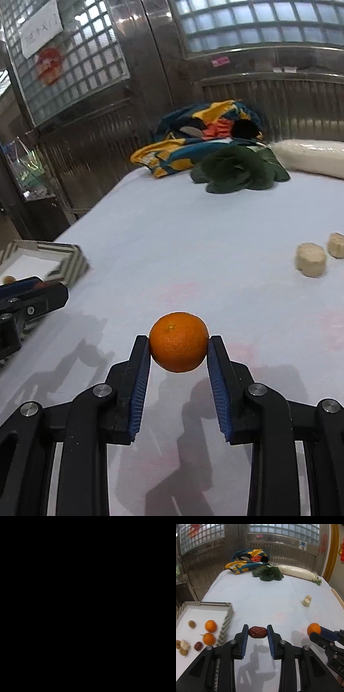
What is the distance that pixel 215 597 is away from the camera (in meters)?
0.289

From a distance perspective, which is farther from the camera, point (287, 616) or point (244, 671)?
point (287, 616)

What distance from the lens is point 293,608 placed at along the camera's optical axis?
262 mm

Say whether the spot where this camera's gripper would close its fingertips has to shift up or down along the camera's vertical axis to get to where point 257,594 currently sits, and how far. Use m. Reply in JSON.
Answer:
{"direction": "up", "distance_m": 0.088}

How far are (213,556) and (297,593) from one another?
75.9 cm

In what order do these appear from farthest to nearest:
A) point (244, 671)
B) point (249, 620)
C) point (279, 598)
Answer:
point (279, 598) > point (249, 620) > point (244, 671)

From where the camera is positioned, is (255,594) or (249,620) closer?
(249,620)

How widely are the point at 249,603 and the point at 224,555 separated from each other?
0.596 m

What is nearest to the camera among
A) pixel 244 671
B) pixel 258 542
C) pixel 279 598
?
pixel 244 671

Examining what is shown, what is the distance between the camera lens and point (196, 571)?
2.050 feet

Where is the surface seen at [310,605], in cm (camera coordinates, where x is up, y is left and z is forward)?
(1.2, -20.6, 27.9)

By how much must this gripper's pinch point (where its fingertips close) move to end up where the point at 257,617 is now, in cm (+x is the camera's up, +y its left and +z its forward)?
(0.7, 0.3, 9.8)

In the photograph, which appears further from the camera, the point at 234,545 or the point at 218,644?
the point at 234,545

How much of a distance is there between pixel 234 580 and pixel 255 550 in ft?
1.004

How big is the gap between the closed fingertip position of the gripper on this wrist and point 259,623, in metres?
0.085

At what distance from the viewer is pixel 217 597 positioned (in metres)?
0.290

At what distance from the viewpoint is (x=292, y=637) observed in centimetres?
18.6

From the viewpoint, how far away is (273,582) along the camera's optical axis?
38.1 cm

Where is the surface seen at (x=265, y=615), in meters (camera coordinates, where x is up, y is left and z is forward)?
(-0.022, -0.018, 0.236)

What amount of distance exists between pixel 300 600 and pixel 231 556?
637 millimetres

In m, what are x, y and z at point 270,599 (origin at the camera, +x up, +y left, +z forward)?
(0.030, -0.039, 0.288)

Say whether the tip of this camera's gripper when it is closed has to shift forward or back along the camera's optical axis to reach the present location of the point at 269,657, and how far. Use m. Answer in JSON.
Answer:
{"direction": "forward", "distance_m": 0.020}

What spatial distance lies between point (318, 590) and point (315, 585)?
0.175 feet

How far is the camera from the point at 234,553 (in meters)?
0.483

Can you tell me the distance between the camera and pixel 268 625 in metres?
0.117

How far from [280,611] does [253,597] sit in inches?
4.34

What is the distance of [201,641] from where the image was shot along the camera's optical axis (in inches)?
6.13
